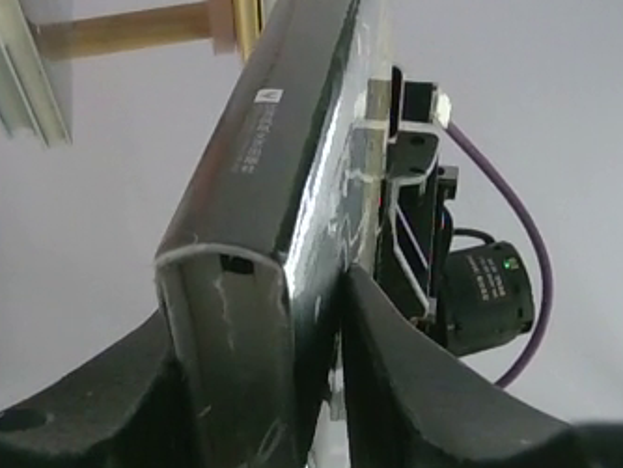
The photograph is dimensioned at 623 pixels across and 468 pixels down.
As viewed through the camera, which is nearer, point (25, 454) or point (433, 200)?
point (25, 454)

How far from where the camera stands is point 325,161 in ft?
0.334

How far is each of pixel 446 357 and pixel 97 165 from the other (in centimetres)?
83.5

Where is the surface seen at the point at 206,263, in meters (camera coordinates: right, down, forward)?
(-0.012, 0.003, 0.083)

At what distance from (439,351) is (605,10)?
3.125 feet

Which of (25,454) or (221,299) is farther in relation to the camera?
(221,299)

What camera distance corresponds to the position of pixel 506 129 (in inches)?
36.66

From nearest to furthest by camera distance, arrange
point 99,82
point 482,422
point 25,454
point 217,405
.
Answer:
1. point 25,454
2. point 482,422
3. point 217,405
4. point 99,82

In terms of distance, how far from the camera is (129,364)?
0.093 meters

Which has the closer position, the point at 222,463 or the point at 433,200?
the point at 222,463

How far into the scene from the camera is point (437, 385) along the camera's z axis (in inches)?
3.44

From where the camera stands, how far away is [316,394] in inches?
4.42

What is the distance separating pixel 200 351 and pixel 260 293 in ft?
0.042

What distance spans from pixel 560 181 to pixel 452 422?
0.932 meters

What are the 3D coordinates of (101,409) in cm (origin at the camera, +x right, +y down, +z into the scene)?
(-2.3, 1.9, 7.9)

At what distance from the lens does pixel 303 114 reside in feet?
0.333

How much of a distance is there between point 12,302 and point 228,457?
34.02 inches

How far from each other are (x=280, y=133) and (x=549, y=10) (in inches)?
36.05

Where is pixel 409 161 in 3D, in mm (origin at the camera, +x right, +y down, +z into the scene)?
(46, -35, 345)

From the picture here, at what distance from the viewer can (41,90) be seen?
0.433 metres

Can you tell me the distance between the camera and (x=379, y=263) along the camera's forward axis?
0.907 ft

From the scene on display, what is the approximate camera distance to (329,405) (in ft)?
0.417

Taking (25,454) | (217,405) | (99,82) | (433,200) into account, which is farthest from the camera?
(99,82)
